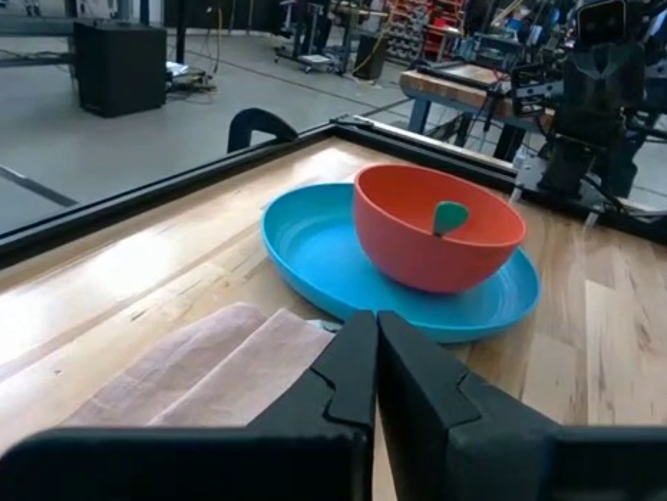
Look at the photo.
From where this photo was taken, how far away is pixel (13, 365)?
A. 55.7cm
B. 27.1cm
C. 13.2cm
B
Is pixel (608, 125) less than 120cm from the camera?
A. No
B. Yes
B
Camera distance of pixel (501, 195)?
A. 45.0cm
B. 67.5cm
B
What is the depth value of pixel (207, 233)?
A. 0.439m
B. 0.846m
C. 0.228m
A
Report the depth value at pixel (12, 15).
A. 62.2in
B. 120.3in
B
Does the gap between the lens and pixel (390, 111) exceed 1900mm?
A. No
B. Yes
B
